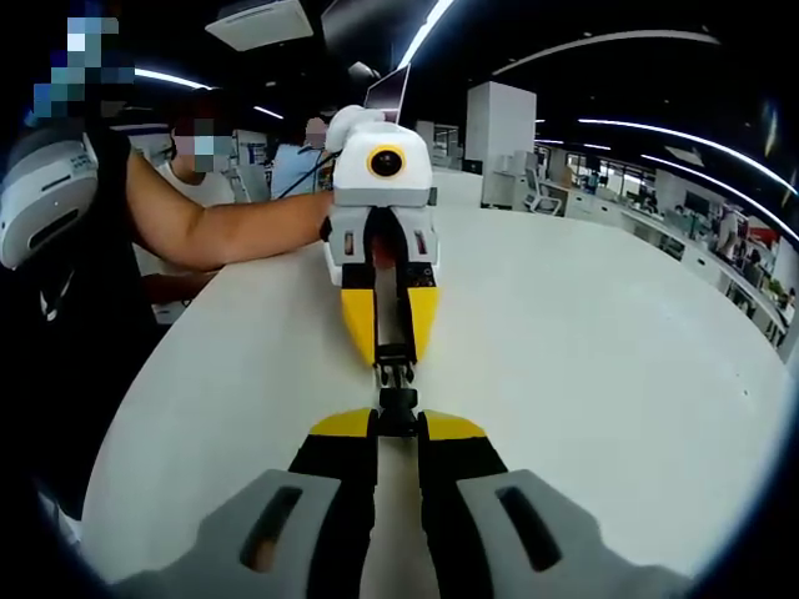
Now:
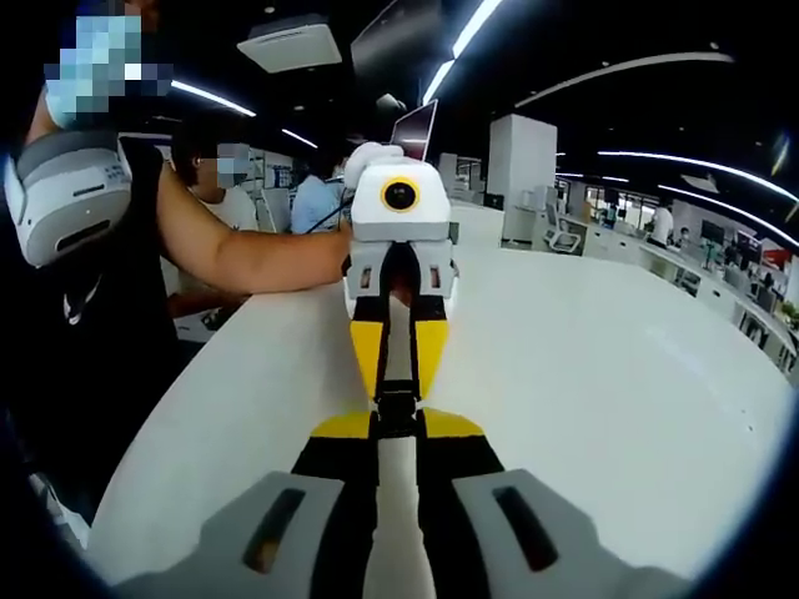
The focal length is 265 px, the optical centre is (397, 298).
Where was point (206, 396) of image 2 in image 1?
[187, 377]
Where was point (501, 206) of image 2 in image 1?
[480, 171]
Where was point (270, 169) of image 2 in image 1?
[243, 147]
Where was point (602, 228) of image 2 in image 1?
[583, 193]
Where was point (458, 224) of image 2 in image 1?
[437, 188]
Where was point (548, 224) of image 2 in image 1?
[528, 188]
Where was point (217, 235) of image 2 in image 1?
[189, 213]
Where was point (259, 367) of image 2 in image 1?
[239, 341]
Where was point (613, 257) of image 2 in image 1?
[598, 221]
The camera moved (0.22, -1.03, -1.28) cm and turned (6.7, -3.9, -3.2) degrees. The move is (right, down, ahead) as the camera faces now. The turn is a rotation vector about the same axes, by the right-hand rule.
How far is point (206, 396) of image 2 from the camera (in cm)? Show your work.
In image 1: (187, 377)
Lens distortion: too large to triangulate
Depth by eye ≈ 16.0 cm
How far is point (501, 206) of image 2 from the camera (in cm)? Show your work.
In image 1: (480, 171)
Lens distortion: too large to triangulate
Depth by eye ≈ 430.7 cm
